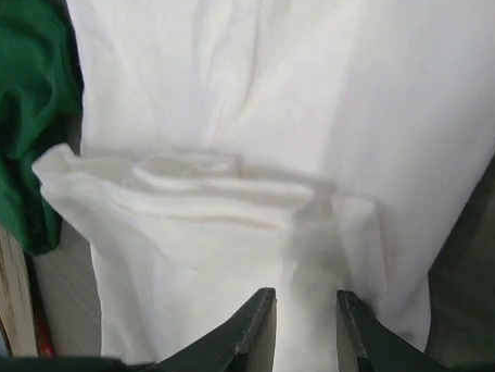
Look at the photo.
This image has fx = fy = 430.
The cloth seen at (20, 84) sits 258 millimetres from the gripper's fingertips.
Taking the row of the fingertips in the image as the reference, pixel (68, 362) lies below it.
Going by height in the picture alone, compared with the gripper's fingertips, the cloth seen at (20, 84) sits higher.
